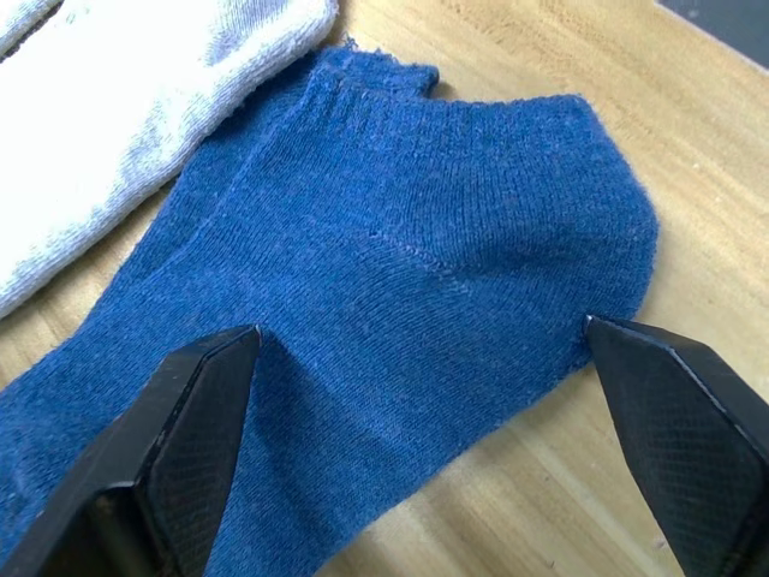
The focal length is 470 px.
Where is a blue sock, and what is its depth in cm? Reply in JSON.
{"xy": [398, 325], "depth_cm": 10.1}
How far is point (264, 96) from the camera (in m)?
0.128
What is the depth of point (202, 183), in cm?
12.2
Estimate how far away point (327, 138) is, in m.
0.116
